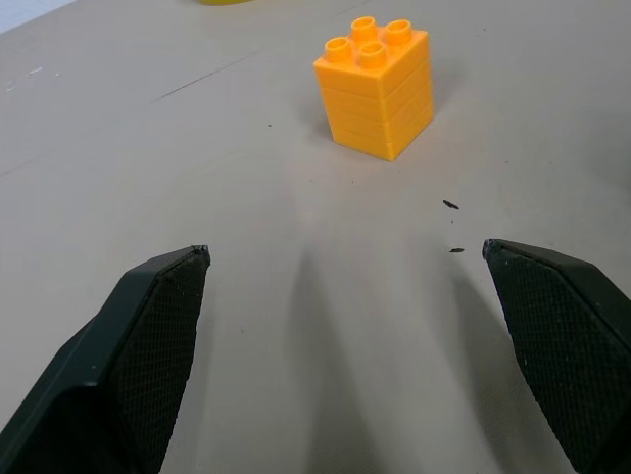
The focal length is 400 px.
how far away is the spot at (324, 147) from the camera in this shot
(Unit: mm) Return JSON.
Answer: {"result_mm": 173}
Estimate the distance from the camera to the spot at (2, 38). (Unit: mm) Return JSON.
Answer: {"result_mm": 480}
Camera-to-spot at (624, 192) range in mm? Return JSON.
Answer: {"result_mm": 122}
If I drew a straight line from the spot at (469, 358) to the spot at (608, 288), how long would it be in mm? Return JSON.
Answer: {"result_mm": 42}
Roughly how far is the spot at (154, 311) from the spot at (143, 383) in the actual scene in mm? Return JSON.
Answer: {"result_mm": 12}
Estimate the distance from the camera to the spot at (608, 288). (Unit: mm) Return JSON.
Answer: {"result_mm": 67}
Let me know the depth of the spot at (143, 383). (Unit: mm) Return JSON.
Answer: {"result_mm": 64}
